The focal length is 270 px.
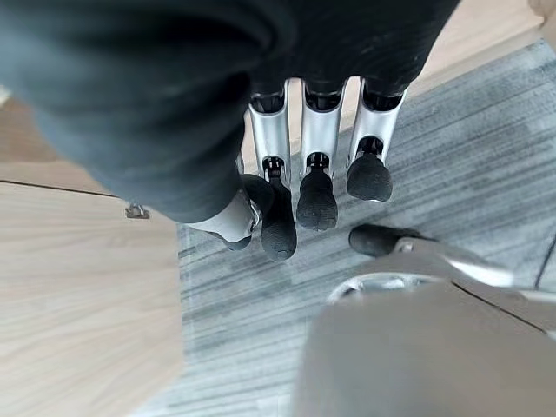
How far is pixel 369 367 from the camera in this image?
0.435 ft

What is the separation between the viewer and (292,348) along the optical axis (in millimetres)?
641

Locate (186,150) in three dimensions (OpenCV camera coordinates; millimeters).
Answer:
(-15, -14, 53)

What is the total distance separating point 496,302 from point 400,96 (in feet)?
0.413

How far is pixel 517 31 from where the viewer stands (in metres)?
0.444

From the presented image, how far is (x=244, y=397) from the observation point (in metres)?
0.683

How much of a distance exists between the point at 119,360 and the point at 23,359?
16.9cm

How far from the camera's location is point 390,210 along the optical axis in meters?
0.569

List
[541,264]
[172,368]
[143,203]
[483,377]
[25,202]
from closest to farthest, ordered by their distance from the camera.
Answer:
1. [143,203]
2. [483,377]
3. [25,202]
4. [541,264]
5. [172,368]

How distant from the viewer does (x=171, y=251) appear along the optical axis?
65.9cm

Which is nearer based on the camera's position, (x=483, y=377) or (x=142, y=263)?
(x=483, y=377)

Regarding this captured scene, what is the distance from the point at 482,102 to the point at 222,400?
0.887m

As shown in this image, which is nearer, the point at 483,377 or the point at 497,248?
the point at 483,377

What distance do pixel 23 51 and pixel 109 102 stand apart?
0.035 ft

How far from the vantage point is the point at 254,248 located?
670 millimetres

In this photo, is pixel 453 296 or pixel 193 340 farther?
pixel 193 340

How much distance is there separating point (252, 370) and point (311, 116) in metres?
0.694

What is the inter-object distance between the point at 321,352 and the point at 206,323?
61.2 cm

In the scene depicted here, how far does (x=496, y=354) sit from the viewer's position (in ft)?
0.370

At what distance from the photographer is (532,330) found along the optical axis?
4.76 inches

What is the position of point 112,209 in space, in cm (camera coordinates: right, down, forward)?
(-28.4, -2.2, 50.7)

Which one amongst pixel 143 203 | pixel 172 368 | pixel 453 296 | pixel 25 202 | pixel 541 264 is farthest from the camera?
pixel 172 368

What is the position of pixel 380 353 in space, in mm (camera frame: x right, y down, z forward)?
(58, 67, 138)
